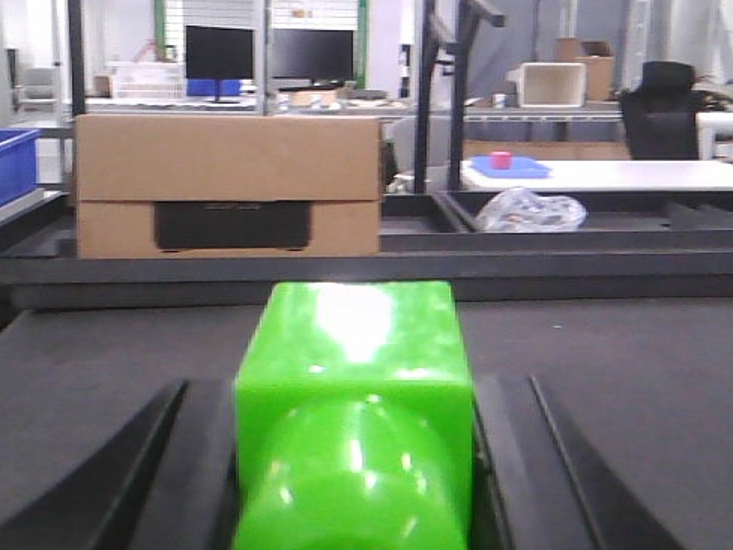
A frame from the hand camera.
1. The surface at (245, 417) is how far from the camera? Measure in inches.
Its depth is about 3.9 inches.
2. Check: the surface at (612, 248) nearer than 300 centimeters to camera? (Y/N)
Y
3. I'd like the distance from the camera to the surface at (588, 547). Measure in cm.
Around 7.8 centimeters.
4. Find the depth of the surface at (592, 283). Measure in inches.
The depth is 45.6 inches.
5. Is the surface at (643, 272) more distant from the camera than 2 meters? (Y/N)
N
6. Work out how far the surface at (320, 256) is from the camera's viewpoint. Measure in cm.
It's roughly 111.0 centimeters from the lens.
